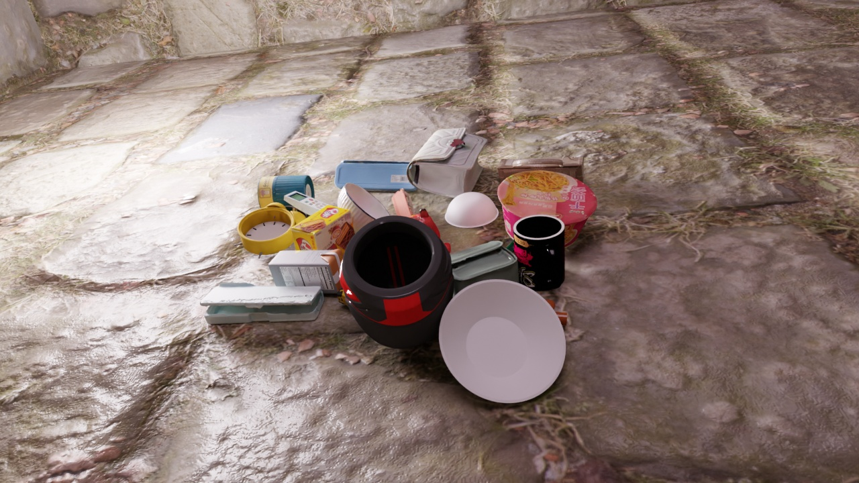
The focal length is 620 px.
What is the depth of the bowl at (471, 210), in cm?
125.3
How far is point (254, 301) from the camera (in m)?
1.01
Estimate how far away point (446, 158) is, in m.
1.32
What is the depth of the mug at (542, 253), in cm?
100.2
